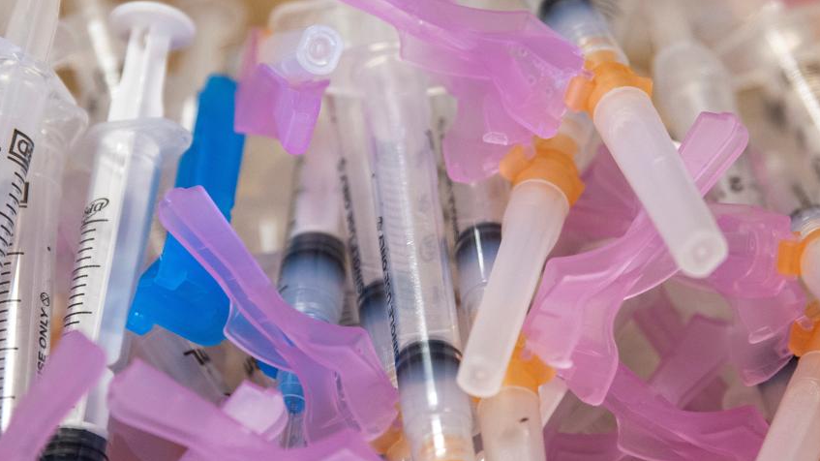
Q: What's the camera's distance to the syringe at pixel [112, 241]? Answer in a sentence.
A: I'd say 296 mm.
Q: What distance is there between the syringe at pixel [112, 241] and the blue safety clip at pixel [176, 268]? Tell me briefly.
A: ~17 mm
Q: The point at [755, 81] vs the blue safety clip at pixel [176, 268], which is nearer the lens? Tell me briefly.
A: Going with the blue safety clip at pixel [176, 268].
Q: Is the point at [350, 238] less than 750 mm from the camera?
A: Yes
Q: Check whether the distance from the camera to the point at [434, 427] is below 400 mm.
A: Yes
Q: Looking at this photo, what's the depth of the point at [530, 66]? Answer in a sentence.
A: The camera is 282 mm from the point at [530, 66].
